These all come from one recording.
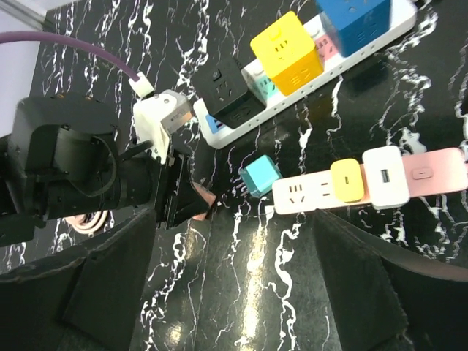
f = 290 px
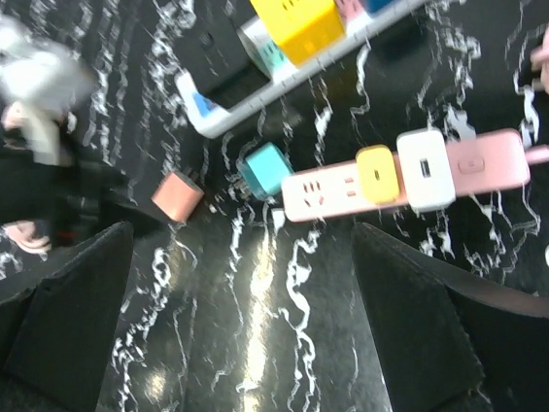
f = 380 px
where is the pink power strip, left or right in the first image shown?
right
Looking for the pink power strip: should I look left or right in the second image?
right
